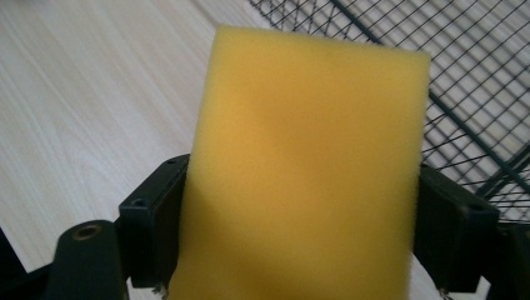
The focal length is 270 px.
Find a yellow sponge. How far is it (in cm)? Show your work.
Position in the image: (296, 221)
Edges: (190, 161), (415, 183)
Size in pixels = √((415 − 190)² + (183 − 161)²) = 226 px
Real size ≈ 6.2 cm
Depth = focal length × real size / size in pixels = 270 × 6.2 / 226 = 7.4 cm
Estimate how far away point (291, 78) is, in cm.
7.4
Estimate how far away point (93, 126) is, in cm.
21.0
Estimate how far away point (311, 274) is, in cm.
7.0
